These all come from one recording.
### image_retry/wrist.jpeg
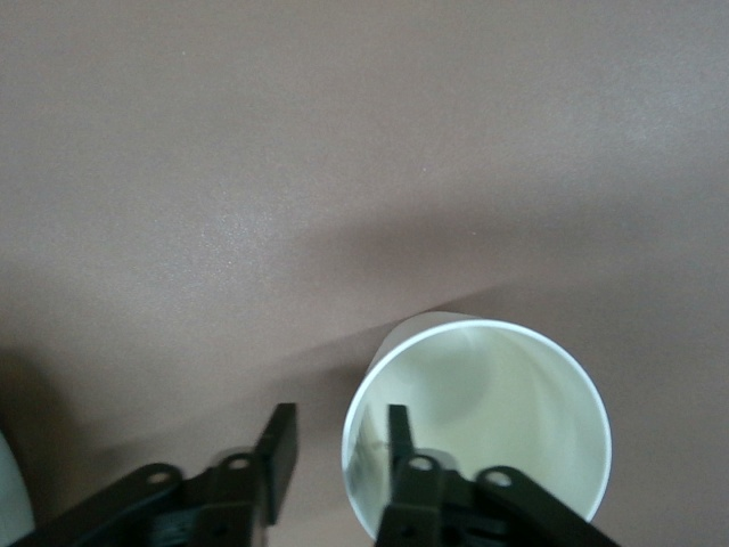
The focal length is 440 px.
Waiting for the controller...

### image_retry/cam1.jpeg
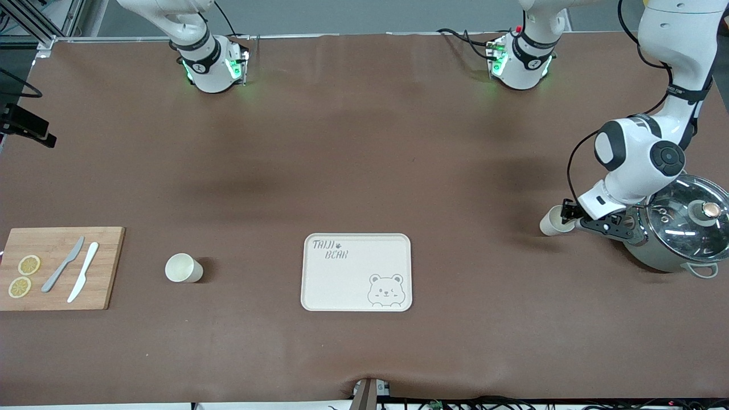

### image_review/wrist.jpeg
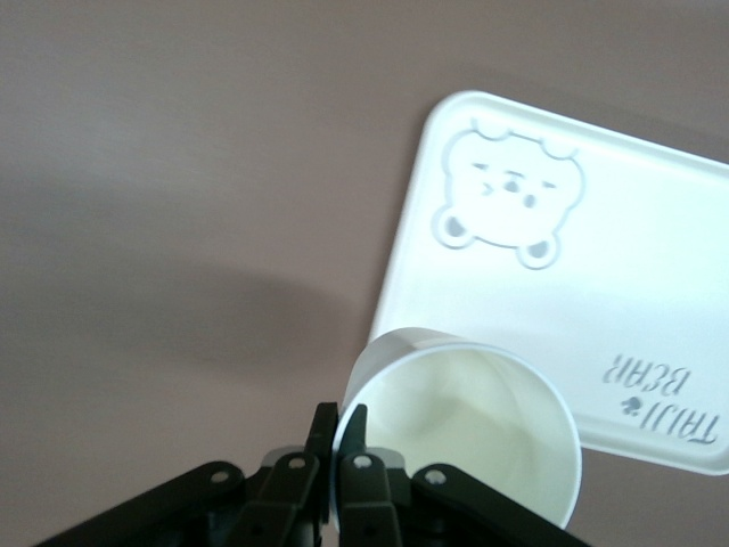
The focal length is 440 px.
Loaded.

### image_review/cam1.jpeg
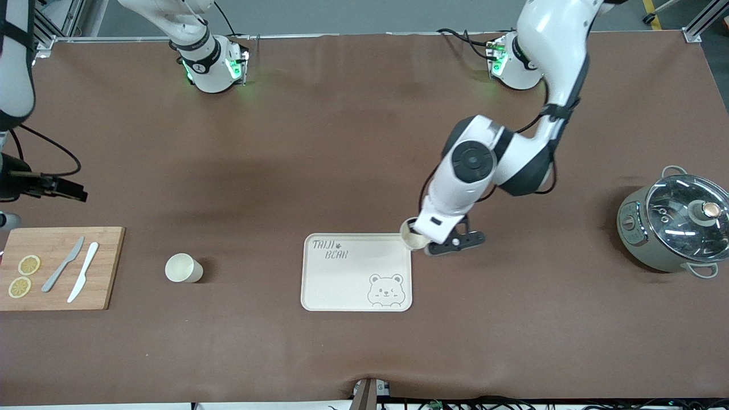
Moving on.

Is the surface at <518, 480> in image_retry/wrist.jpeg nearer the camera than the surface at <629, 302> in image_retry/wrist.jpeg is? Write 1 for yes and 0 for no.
1

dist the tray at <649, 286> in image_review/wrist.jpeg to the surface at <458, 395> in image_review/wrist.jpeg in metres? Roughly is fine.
0.21

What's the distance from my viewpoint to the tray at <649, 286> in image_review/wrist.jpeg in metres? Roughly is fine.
0.32

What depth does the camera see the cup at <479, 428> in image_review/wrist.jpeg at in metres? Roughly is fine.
0.19

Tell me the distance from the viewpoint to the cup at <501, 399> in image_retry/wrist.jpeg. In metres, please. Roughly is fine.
0.19

